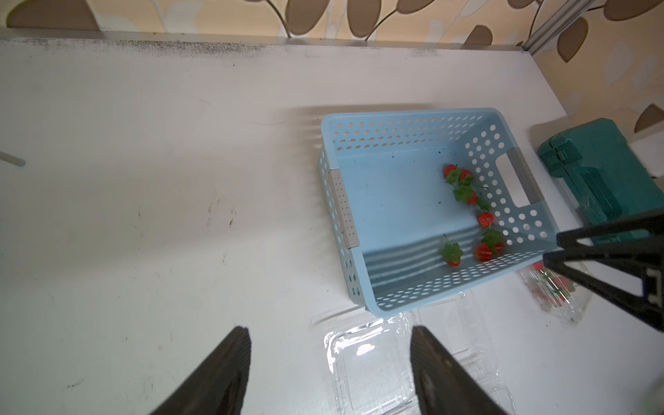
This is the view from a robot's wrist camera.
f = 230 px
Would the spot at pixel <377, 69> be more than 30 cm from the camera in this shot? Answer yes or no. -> yes
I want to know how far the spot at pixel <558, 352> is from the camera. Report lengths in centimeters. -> 34.4
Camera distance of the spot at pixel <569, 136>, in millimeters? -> 435
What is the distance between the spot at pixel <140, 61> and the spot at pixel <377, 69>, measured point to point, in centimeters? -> 37.5
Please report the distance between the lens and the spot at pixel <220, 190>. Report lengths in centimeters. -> 29.1
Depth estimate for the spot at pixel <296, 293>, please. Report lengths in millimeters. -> 275
